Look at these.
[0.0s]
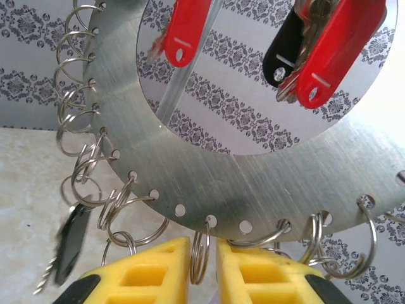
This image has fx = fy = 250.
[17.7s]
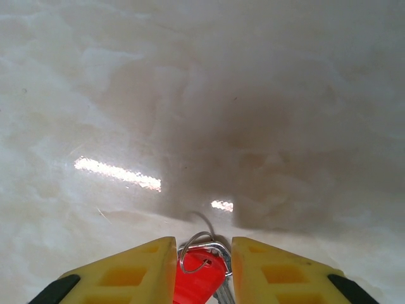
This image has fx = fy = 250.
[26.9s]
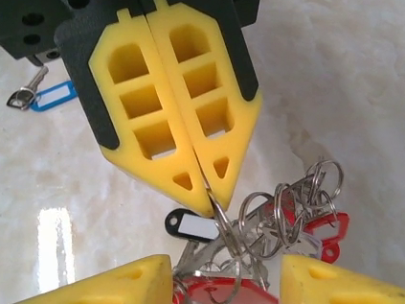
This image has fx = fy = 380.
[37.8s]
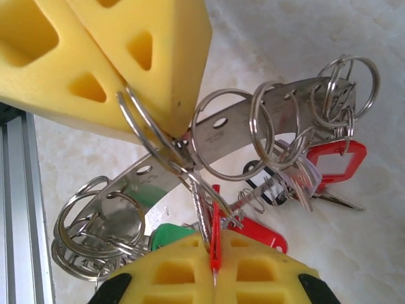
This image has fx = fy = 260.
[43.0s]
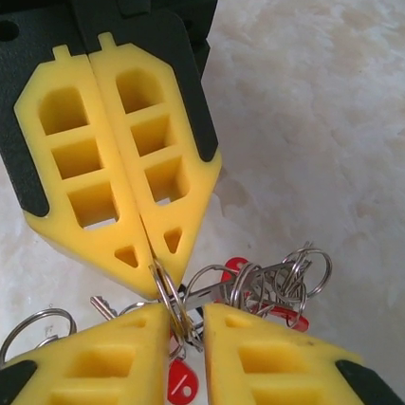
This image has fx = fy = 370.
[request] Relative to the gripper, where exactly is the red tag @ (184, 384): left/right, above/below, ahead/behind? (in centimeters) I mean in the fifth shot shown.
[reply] left by 0.1, down by 14.6, forward by 8.7
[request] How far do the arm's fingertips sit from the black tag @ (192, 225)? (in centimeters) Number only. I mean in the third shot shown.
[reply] 18.7
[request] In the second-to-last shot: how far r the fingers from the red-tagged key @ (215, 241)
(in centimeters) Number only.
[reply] 2.1
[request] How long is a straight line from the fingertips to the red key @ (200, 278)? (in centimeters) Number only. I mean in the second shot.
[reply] 2.4
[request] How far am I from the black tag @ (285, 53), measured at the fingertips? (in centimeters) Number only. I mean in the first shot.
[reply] 9.0
